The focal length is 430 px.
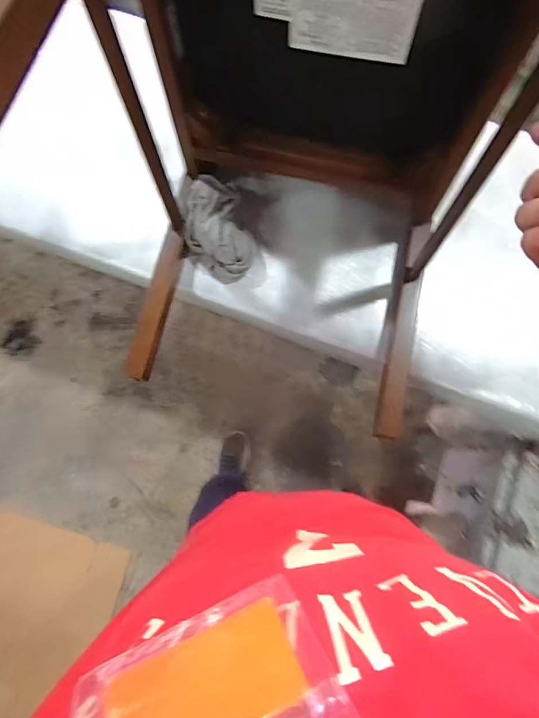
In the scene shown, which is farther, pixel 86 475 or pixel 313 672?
pixel 86 475

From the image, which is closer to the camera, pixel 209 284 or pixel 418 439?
pixel 209 284

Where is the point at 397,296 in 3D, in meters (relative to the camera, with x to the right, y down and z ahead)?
(0.218, -0.106, 0.729)

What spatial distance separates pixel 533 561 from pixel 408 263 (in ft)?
1.973

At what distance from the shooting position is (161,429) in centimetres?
141.5

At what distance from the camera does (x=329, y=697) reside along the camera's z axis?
0.158 m

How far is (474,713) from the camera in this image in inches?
5.76

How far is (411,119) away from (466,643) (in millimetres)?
653

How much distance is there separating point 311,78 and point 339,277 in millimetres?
303

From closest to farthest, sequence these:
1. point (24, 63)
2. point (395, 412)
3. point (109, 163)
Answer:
point (24, 63) < point (395, 412) < point (109, 163)

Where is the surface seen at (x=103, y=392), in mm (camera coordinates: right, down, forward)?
(-542, 109, 1405)

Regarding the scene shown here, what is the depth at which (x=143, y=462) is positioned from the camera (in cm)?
140.2

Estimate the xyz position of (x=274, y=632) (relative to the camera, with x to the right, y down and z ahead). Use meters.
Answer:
(0.002, 0.121, 0.190)

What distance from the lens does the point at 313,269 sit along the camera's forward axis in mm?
768

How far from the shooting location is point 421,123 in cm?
61.3

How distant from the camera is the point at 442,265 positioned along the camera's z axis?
810 millimetres

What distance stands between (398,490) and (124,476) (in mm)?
872

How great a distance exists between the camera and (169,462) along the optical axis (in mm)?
1400

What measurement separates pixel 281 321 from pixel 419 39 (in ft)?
1.451

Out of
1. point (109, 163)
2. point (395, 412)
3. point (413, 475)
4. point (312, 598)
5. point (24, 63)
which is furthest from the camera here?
point (413, 475)

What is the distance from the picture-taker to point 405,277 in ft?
2.357

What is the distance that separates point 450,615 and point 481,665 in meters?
0.020

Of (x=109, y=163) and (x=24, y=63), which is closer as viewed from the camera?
(x=24, y=63)
